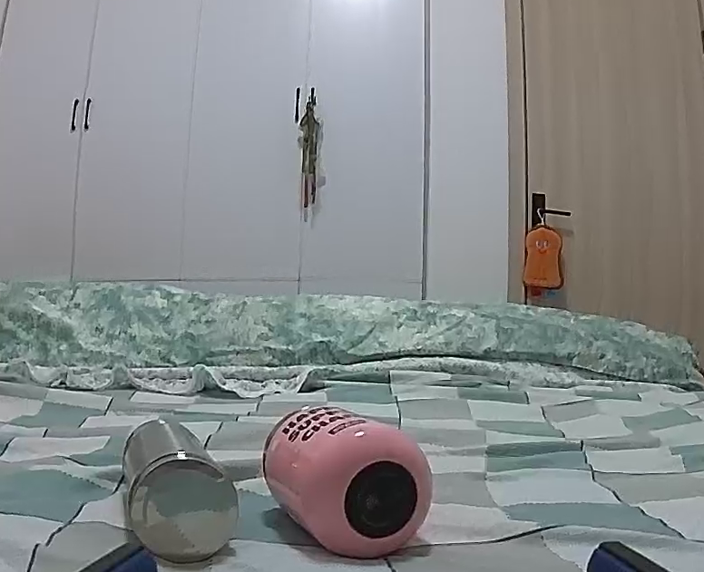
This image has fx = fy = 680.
- Need the closer of the crumpled green floral quilt at pixel (287, 320) and the bare stainless steel cup at pixel (180, 501) to the camera. Answer in a sentence.
- It's the bare stainless steel cup.
- Can you tell me whether pixel (88, 352) or pixel (356, 189) is closer to the camera? Tell me briefly.
- Looks like pixel (88, 352).
- Tell me the distance from the viewpoint to pixel (4, 156). Round it. Tell me briefly.
- Close to 2.5 m.
- From where the camera stands, is pixel (279, 16) or pixel (337, 413) closer? Answer in a sentence.
- That would be pixel (337, 413).
- If you stretched a string from the bare stainless steel cup at pixel (180, 501) straight to the crumpled green floral quilt at pixel (287, 320), how long would it be? Round it. Tell me briefly.
- About 0.9 m.
